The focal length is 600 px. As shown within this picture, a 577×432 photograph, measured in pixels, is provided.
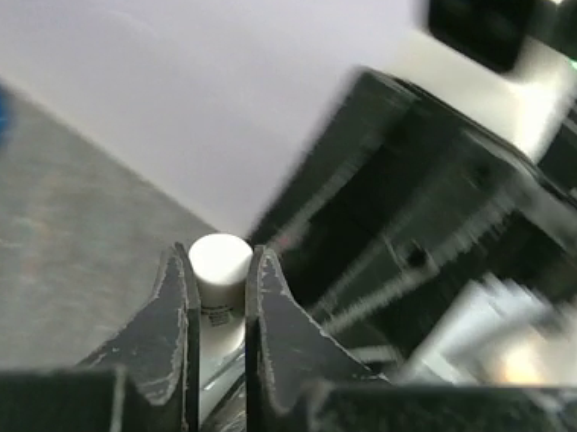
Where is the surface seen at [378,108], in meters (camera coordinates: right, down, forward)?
(0.029, -0.035, 0.195)

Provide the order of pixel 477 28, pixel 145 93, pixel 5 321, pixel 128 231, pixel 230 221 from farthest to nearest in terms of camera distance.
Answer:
pixel 230 221 → pixel 145 93 → pixel 128 231 → pixel 5 321 → pixel 477 28

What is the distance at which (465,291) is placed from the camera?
21.1 cm

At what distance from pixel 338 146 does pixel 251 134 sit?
62.1 cm

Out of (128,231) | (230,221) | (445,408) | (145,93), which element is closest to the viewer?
(445,408)

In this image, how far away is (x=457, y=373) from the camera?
923 mm

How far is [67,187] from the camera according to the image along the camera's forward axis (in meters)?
0.734

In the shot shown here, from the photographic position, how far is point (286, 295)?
0.113 m

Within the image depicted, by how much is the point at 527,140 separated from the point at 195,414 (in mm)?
145

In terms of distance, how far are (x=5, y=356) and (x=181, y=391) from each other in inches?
21.53

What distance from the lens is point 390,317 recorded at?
20.6 cm

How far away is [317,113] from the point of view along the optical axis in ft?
2.528

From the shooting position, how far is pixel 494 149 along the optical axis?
18.0cm

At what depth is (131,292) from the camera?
686 mm

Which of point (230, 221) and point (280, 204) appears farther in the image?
point (230, 221)

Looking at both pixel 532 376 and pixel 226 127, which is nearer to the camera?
pixel 226 127

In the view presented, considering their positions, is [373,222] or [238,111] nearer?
[373,222]

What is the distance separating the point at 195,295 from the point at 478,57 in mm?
136

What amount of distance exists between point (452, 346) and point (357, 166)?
30.39 inches

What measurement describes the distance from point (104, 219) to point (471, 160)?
625mm

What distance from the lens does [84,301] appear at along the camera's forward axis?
0.641 metres

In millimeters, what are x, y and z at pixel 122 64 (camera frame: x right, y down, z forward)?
(-227, -208, 793)

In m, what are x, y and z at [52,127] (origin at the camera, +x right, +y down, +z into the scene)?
(-0.323, -0.122, 0.788)
